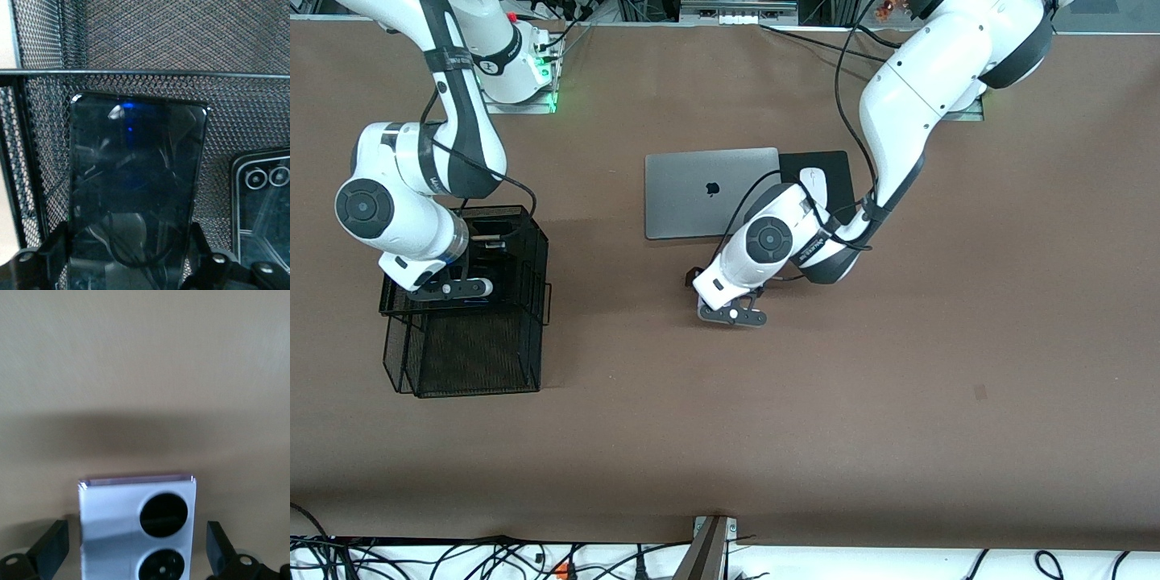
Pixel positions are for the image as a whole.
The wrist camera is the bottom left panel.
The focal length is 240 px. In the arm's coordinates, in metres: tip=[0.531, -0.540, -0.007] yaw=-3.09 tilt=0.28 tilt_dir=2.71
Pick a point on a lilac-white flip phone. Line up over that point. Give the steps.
Lilac-white flip phone: pixel (111, 513)
Where the gripper would land: (138, 526)
Gap right in the picture: about -0.018 m
Gap up in the picture: about 0.018 m
Picture right, in the arm's axes = (cos(yaw), sin(yaw)) = (cos(-3.09), sin(-3.09)) = (-0.999, -0.052)
Picture up, in the arm's axes = (-sin(yaw), cos(yaw)) = (0.052, -0.999)
Move = gap right * picture right + gap up * picture up = -0.018 * (-0.999, -0.052) + 0.018 * (0.052, -0.999) = (0.019, -0.017) m
Target = tip + move = (0.531, -0.540) + (0.019, -0.017) = (0.550, -0.557) m
Length of the move = sqrt(0.019^2 + (-0.017)^2) = 0.025 m
Already lined up (within 0.02 m)? 0.025 >= 0.02, so no
